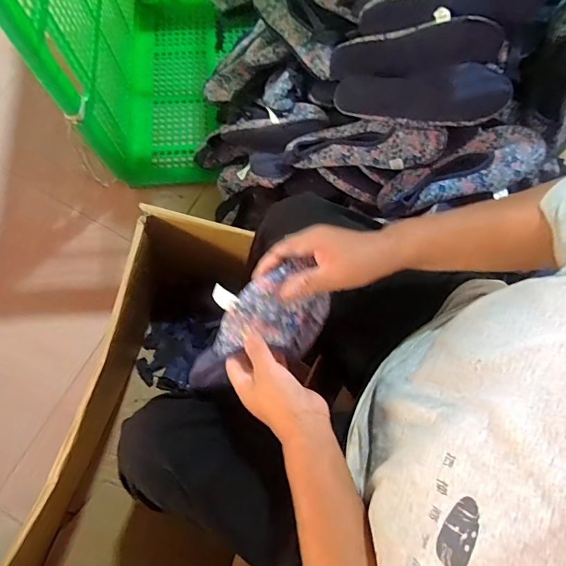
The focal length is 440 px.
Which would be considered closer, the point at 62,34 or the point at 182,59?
the point at 62,34

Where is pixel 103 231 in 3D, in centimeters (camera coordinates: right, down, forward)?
(-42.1, -12.1, 102.5)

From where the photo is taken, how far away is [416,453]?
0.351 metres

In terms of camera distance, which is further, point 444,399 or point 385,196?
point 385,196

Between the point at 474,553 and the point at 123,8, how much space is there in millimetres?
1243

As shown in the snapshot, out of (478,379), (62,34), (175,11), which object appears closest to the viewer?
(478,379)

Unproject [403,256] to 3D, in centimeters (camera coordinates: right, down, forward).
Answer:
(12.2, -2.6, 44.3)

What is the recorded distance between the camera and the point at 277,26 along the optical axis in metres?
0.840

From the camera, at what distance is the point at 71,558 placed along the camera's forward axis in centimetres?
87.0

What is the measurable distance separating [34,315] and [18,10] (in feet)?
2.008

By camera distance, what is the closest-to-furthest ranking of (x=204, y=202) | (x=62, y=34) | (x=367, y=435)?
1. (x=367, y=435)
2. (x=62, y=34)
3. (x=204, y=202)

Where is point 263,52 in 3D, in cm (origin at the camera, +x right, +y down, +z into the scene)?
(-3.7, -44.4, 84.1)

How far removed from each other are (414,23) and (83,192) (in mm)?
805

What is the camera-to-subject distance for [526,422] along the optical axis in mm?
259

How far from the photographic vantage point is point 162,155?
105.4 centimetres

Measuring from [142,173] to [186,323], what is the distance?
1.213ft

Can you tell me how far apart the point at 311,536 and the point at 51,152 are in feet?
3.298

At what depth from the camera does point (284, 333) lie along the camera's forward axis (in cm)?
47.8

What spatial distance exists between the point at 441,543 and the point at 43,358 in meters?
0.938

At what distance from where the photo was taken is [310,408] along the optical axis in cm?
42.4

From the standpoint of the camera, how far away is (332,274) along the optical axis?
0.441 m

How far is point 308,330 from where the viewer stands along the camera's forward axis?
19.28 inches

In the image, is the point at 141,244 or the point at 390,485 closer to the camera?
the point at 390,485
